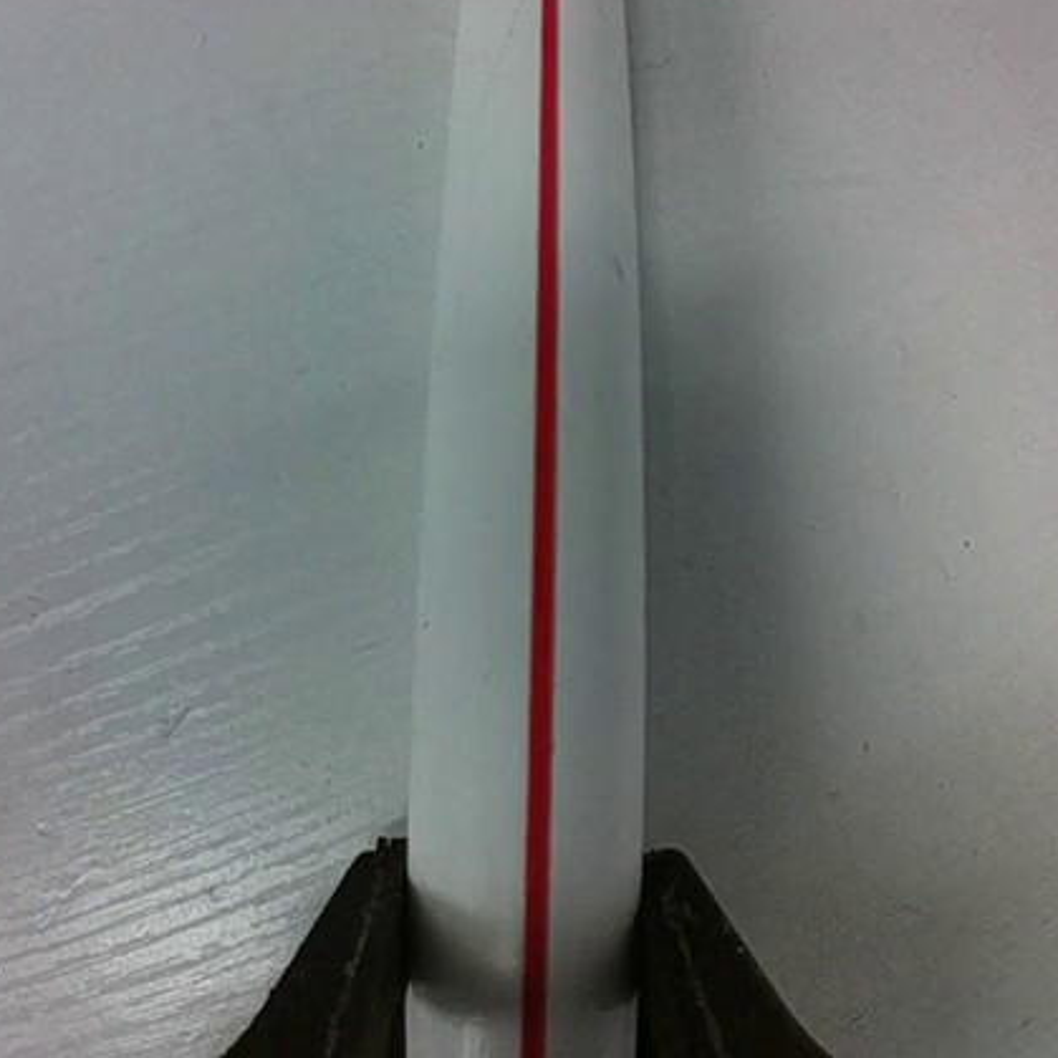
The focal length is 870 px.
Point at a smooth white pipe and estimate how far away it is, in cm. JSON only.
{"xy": [523, 980], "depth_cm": 8.4}
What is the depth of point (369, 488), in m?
0.110
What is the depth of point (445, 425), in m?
0.112
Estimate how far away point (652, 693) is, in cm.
10.6
